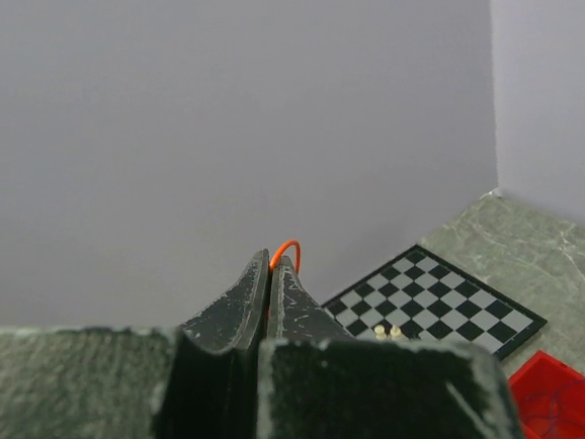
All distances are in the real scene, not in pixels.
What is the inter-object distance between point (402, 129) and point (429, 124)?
0.250ft

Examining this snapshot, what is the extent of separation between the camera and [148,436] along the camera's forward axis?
1.22 inches

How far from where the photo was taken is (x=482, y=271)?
0.820 meters

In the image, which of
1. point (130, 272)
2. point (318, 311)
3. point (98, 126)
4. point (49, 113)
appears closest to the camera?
point (318, 311)

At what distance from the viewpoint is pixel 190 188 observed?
65.7cm

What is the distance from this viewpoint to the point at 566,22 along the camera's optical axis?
0.708m

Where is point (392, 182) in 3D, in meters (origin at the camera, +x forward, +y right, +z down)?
(0.860, 0.216, -0.081)

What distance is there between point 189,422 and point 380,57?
2.558ft

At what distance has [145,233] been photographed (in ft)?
2.130

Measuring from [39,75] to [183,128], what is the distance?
0.649 feet

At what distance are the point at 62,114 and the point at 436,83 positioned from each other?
69.0cm

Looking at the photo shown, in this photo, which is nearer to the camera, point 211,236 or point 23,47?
point 23,47

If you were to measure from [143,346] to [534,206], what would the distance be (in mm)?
1112

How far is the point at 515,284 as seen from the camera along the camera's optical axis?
0.769 m

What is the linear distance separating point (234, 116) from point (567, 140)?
2.261ft

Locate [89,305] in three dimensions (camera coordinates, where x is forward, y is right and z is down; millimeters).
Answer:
(651, -335, 143)

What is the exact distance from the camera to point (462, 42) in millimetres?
807

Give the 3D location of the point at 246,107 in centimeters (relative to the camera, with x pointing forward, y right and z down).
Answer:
(64.8, -7.6, -18.4)

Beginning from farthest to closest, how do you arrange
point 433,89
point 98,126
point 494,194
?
point 494,194 > point 433,89 > point 98,126

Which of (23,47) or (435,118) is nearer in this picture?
(23,47)

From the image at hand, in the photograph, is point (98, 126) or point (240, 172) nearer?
point (98, 126)

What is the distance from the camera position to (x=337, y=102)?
724mm

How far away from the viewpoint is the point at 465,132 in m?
0.906
